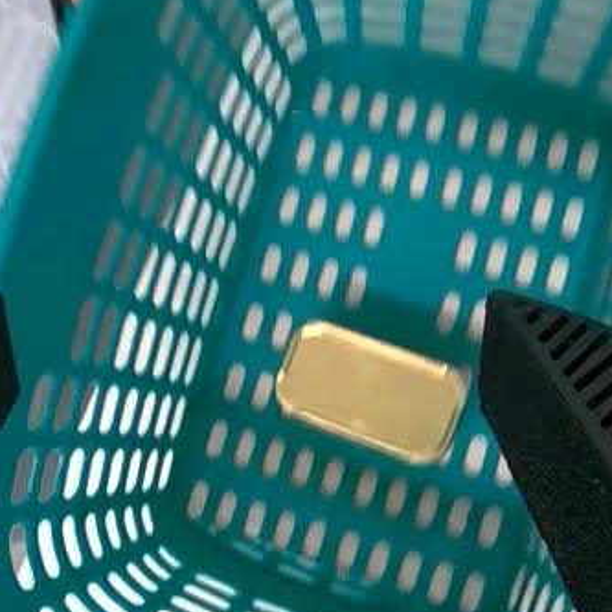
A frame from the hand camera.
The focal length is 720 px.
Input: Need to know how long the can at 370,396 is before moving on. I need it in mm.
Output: 91 mm
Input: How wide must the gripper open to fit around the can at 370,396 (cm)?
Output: 5.2 cm
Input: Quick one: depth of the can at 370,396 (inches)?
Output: 14.2 in
